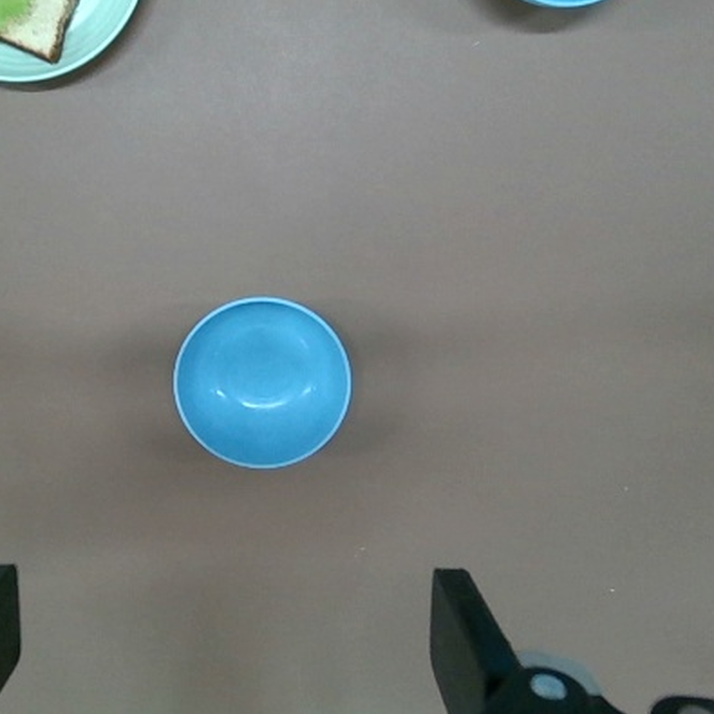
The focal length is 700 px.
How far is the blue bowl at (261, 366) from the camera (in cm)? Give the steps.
Real size ~ 13.8 cm
Edge pixels: (174, 383), (349, 383)
Size in pixels = 349 - 174 = 175 px
Depth = focal length * real size / size in pixels = 700 * 13.8 / 175 = 55.2 cm
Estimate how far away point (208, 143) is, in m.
0.546
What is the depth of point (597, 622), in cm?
63.6
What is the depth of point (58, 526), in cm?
61.3
